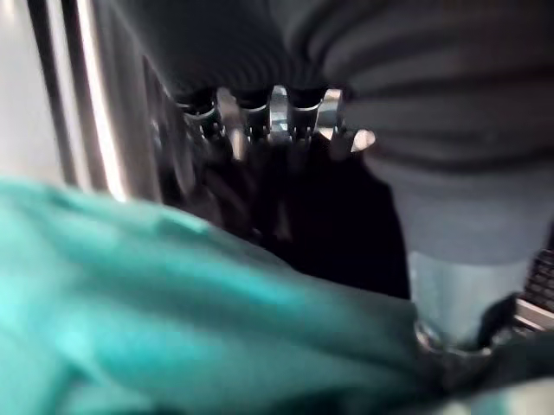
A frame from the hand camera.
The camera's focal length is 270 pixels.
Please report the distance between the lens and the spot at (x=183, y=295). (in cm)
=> about 7.9 cm
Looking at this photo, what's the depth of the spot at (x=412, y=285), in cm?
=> about 7.2 cm
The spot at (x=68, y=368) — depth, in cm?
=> about 7.3 cm
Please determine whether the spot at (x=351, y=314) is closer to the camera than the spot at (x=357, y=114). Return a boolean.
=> false
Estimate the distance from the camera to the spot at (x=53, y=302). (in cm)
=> about 7.7 cm
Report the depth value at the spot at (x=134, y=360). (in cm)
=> about 7.1 cm
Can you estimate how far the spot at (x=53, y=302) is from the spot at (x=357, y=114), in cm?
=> about 9.4 cm
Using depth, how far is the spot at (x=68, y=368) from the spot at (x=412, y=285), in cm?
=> about 9.5 cm
